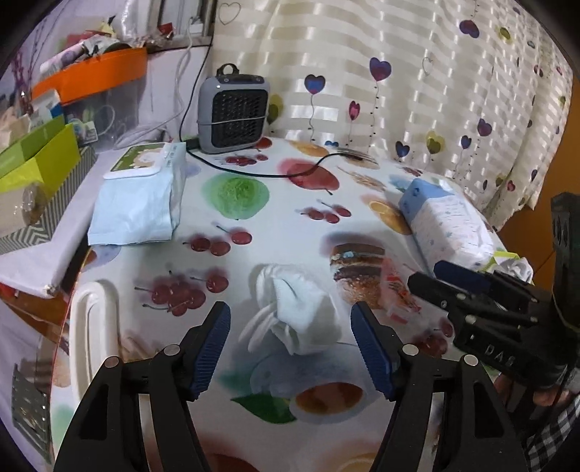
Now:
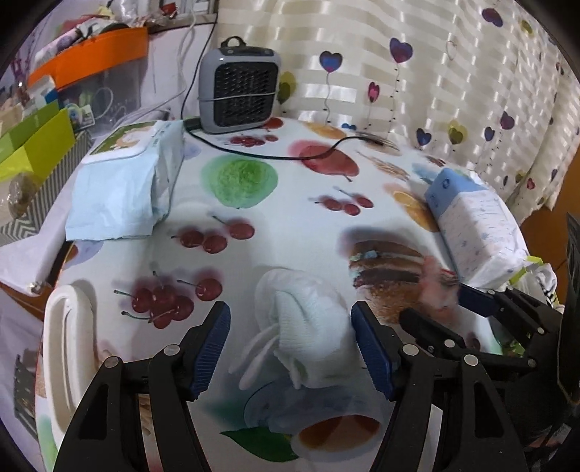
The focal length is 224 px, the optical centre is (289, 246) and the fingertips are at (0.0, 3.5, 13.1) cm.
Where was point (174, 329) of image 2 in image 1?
[190, 316]
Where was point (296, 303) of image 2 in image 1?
[288, 286]
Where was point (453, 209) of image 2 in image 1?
[422, 214]
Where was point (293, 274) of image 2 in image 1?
[285, 267]
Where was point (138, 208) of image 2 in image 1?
[158, 218]
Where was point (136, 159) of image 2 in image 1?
[154, 177]
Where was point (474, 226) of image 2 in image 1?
[439, 227]
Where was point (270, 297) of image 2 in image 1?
[267, 286]
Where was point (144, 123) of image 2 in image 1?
[154, 145]
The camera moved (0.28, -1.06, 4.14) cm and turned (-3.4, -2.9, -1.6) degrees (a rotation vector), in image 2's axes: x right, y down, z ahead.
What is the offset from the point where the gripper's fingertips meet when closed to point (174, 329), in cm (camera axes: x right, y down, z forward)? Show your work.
Match in image 1: (190, 316)
Lens distortion: too large to triangulate
Depth ~ 12.5 cm
Right of the camera ~ -7.4 cm
Down from the camera ~ 5.4 cm
Offset = (right, down, depth) - fingertips = (-7.4, 5.4, 12.5) - (0.0, 3.5, 13.1) = (-7.4, 1.9, -0.6) cm
Between the fingers? no
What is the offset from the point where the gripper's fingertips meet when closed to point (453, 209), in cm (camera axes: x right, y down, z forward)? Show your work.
Match in image 1: (422, 214)
Lens distortion: too large to triangulate
Depth ~ 20.0 cm
Right of the camera ~ 18.5 cm
Down from the camera ~ -4.2 cm
Offset = (right, down, depth) - fingertips = (18.5, -4.2, 20.0) - (0.0, 3.5, 13.1) = (18.5, -7.7, 6.9) cm
Between the fingers? no
